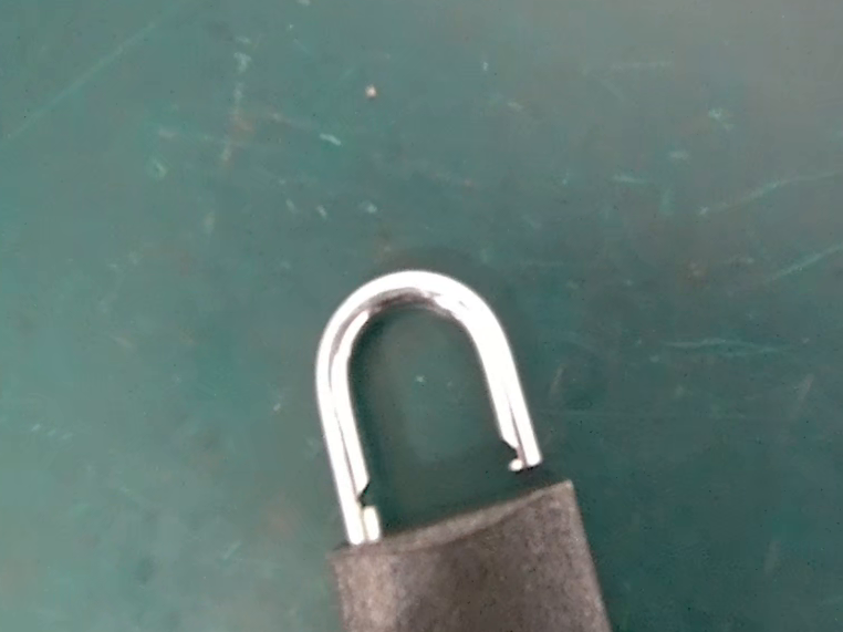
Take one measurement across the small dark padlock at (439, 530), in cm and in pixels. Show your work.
Real size ≈ 3.1 cm
Edge pixels: (332, 559), (574, 496)
Apparent size = sqrt((574 - 332)^2 + (559 - 496)^2) = 250 px
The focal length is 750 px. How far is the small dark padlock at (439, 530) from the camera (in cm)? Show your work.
Distance = focal length * real size / apparent size = 750 * 3.1 / 250 = 9.3 cm
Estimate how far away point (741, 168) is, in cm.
10.4
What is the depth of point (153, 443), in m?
0.106
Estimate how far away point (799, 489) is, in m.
0.099
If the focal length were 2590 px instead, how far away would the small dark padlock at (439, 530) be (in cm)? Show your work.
Distance = focal length * real size / apparent size = 2590 * 3.1 / 250 = 32.1 cm
